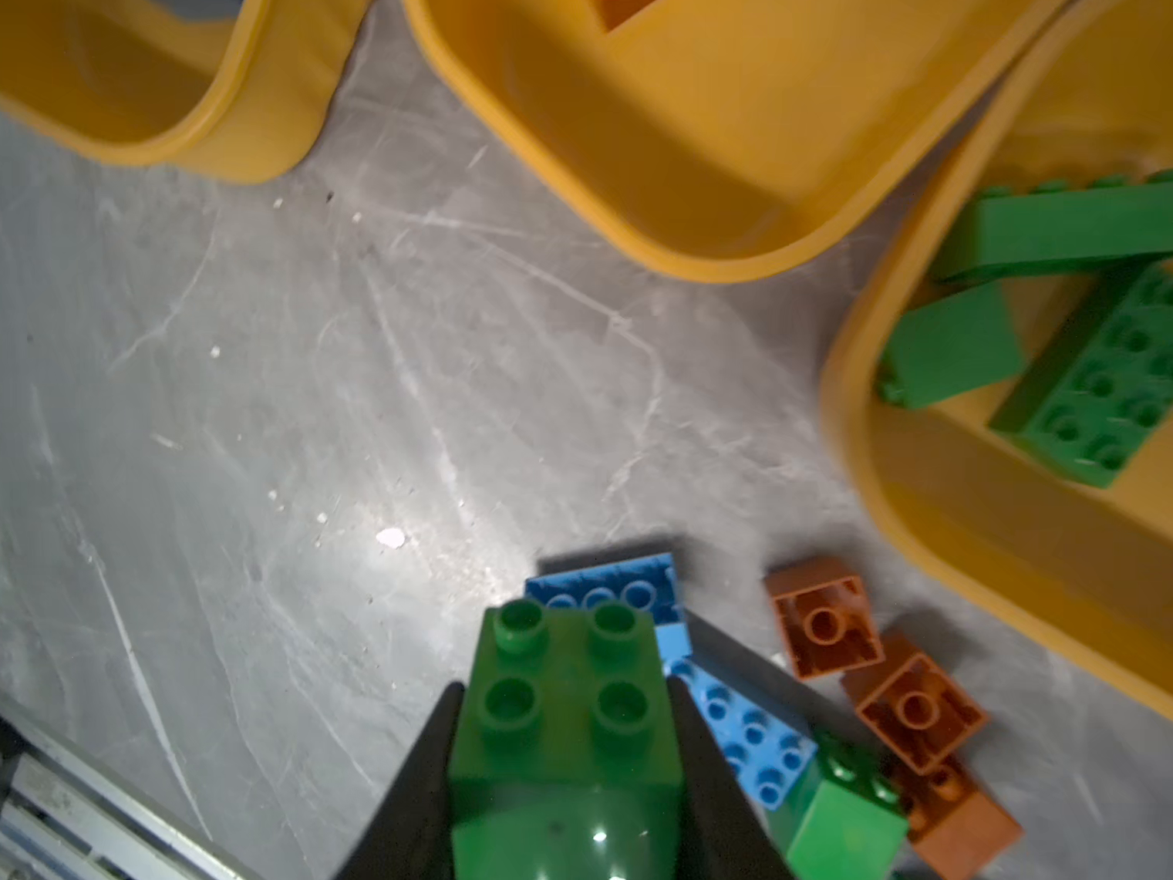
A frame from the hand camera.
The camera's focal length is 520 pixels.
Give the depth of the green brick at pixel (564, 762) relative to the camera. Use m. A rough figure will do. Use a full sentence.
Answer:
The z-distance from the camera to the green brick at pixel (564, 762) is 0.07 m.
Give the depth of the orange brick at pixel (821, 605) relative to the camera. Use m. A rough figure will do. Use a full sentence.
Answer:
The z-distance from the camera to the orange brick at pixel (821, 605) is 0.19 m.
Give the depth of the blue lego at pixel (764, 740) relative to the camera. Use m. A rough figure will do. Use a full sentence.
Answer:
The z-distance from the camera to the blue lego at pixel (764, 740) is 0.20 m.
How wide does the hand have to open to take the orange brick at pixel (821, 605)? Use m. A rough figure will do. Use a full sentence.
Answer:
The true width of the orange brick at pixel (821, 605) is 0.03 m.
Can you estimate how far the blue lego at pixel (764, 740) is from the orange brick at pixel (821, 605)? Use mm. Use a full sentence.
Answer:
The actual distance between the orange brick at pixel (821, 605) and the blue lego at pixel (764, 740) is close to 54 mm.
